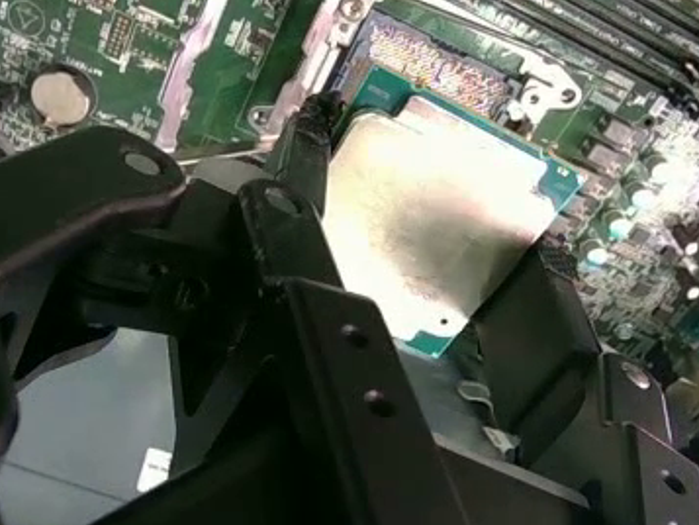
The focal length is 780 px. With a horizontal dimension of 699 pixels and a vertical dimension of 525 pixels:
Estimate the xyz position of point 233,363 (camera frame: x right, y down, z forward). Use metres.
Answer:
(-0.015, 0.013, 0.101)

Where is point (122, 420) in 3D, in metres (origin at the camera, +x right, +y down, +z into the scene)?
(-0.066, 0.046, 0.228)

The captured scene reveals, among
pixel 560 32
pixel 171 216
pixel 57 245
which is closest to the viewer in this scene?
pixel 57 245

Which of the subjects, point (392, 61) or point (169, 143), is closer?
point (169, 143)

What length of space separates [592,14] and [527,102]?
0.117 ft

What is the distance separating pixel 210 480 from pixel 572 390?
0.069 metres

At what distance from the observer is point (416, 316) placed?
153 millimetres

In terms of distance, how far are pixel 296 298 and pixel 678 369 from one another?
27.4cm

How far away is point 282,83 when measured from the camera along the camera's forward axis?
0.273 meters

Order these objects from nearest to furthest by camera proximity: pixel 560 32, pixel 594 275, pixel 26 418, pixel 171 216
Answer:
pixel 171 216 < pixel 26 418 < pixel 560 32 < pixel 594 275

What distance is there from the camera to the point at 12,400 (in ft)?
0.217

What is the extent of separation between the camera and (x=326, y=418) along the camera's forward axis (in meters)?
0.076

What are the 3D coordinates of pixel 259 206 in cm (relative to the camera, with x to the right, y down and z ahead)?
(-1.3, -0.8, 11.4)

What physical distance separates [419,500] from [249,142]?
225mm

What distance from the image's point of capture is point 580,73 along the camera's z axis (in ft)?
0.880

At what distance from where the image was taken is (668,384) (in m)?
0.317

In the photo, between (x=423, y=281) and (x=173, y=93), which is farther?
(x=173, y=93)

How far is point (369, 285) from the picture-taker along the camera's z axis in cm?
14.8

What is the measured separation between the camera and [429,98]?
0.141 meters

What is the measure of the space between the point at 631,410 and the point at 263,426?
55 mm

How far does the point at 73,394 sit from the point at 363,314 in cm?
15.9

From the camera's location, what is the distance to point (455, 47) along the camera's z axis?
26.3 centimetres

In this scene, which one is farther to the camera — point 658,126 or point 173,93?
point 658,126
